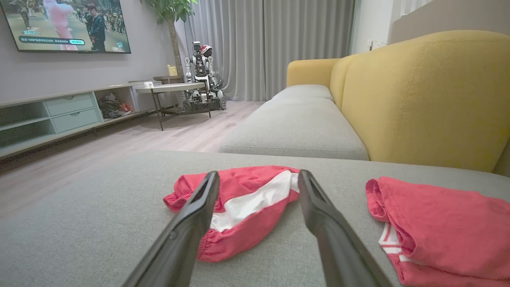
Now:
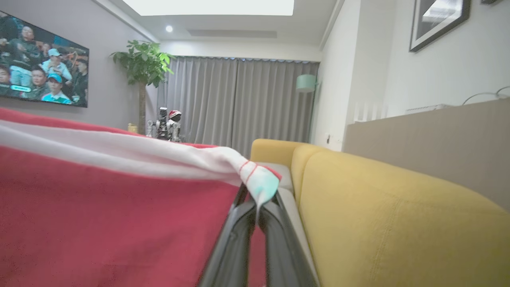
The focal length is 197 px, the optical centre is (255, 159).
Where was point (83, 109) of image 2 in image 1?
[128, 55]
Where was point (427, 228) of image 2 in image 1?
[447, 57]
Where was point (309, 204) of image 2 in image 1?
[350, 101]
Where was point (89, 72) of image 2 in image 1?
[123, 16]
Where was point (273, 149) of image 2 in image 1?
[311, 69]
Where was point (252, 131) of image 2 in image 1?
[285, 55]
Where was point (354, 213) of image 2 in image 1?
[391, 72]
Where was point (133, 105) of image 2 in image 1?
[166, 46]
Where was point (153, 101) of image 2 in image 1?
[183, 38]
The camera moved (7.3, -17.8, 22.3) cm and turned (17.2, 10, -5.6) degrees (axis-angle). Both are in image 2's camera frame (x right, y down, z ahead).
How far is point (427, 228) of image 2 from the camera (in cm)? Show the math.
In image 1: (447, 57)
Lens distortion: too large to triangulate
Depth ≈ 35.5 cm
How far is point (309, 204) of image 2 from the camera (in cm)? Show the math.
In image 1: (350, 101)
Lens distortion: small
Corrected for the turn = (350, 101) rotated by (-17.2, -10, 5.6) degrees = (310, 170)
Shift in y = 170 - 204 = -34 px
Pixels from centre = 170 - 159 = 11 px
Depth = (focal length × move down - pixels from centre × move ahead) / shift = (197 × (-17.8) - 11 × 22.3) / (-34) = (-3506.6 - 245.3) / (-34) = -3751.9 / (-34) = 110.4 cm
